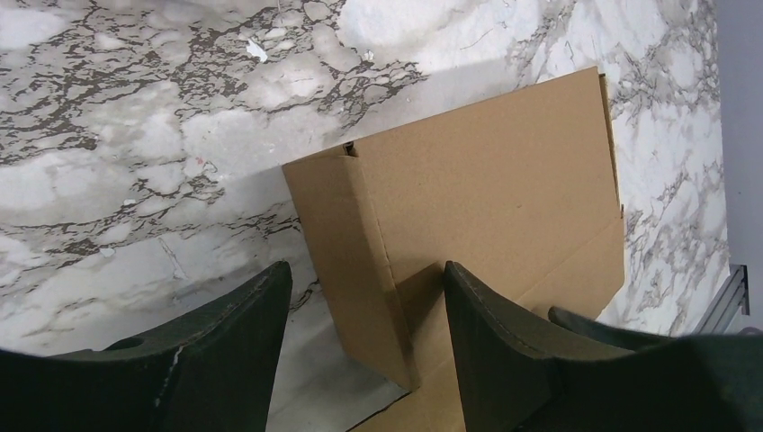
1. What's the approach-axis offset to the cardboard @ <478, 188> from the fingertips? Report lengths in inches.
1.2 in.
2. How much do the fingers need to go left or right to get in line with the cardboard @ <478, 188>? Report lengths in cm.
4.5 cm to the right.
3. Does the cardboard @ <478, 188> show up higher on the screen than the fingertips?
Yes.
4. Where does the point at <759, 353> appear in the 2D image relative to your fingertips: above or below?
Below.
